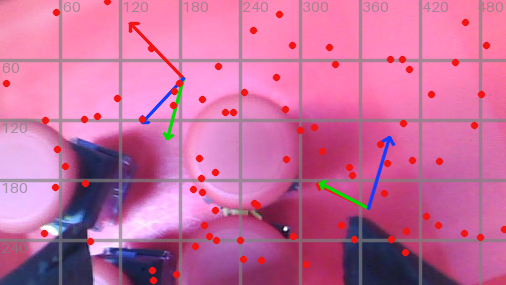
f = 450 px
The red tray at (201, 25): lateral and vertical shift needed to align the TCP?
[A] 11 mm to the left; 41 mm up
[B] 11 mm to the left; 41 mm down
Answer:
[A]
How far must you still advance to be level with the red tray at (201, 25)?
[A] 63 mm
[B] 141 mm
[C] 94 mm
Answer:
[B]
